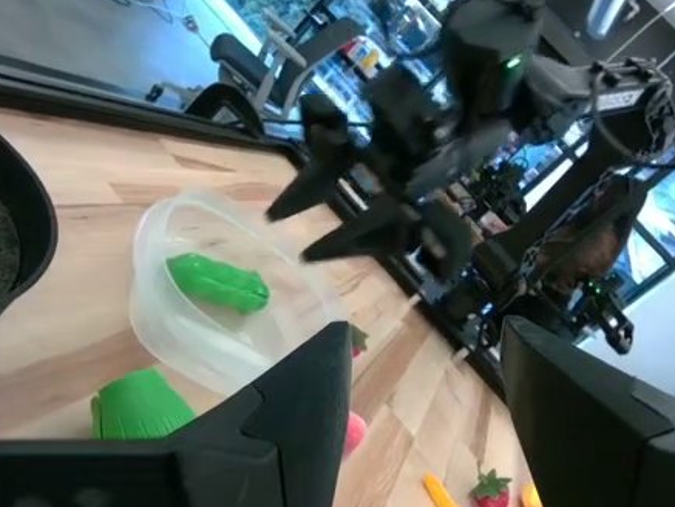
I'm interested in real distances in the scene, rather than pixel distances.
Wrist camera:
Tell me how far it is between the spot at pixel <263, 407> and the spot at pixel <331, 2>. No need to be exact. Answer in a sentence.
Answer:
As the crow flies, the spot at pixel <263, 407> to the spot at pixel <331, 2> is 5.14 m.
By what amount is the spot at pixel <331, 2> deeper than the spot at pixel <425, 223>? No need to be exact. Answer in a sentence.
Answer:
Depth-wise, the spot at pixel <331, 2> exceeds the spot at pixel <425, 223> by 4.29 m.
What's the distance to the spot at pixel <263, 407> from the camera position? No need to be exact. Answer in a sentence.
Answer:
Relative to the camera, the spot at pixel <263, 407> sits at a depth of 0.07 m.
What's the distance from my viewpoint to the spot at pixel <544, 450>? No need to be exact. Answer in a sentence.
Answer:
The spot at pixel <544, 450> lies at roughly 0.08 m from the camera.
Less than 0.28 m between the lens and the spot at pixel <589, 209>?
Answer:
no
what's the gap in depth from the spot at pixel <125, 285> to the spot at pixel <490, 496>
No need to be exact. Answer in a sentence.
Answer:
The distance from the camera to the spot at pixel <490, 496> exceeds that to the spot at pixel <125, 285> by 0.12 m.
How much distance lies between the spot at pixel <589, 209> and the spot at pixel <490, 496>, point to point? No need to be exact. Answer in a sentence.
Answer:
As the crow flies, the spot at pixel <589, 209> to the spot at pixel <490, 496> is 0.40 m.
